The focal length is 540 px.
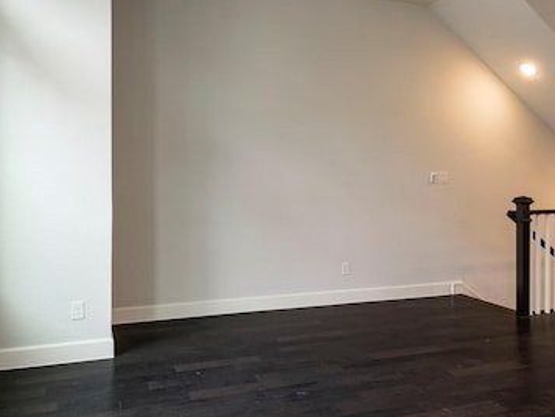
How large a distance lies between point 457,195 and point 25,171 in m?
4.15

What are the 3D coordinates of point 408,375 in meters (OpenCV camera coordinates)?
(0.81, 1.03, 3.33)

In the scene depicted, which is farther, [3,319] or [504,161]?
[504,161]

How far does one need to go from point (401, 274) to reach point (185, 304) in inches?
86.6

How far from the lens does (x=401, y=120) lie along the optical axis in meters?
5.44

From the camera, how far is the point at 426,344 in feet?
13.0

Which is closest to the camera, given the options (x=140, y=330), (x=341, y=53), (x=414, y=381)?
(x=414, y=381)

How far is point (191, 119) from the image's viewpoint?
4.78 meters

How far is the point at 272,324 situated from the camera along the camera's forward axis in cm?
458

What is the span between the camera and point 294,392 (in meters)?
3.11

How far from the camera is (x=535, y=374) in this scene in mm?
3308

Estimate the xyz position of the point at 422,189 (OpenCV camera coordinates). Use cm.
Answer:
(151, -21, 556)

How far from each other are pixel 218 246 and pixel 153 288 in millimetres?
660

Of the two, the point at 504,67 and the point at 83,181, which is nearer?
the point at 83,181

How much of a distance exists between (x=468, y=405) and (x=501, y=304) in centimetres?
342

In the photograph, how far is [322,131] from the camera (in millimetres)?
5167

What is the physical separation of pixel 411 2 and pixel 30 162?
3.93 m

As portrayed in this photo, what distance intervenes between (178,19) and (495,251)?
4076 mm

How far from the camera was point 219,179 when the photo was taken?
488cm

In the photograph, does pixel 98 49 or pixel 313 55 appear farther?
pixel 313 55

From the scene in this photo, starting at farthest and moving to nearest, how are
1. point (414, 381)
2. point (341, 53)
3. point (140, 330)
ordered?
1. point (341, 53)
2. point (140, 330)
3. point (414, 381)

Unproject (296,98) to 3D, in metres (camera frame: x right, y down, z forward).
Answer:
(0.18, -1.04, 5.08)

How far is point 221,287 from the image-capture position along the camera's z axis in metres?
4.90
